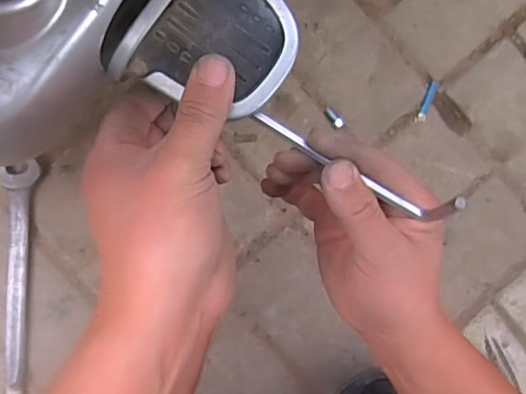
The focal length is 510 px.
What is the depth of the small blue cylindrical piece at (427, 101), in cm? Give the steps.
Edges: (436, 80), (419, 121)
Physical span ~ 4.6 cm
Span in pixels = sqrt((436 - 419)**2 + (121 - 80)**2) = 44 px
Distance from the camera = focal length * physical span / span in pixels = 510 * 4.6 / 44 = 53.3 cm
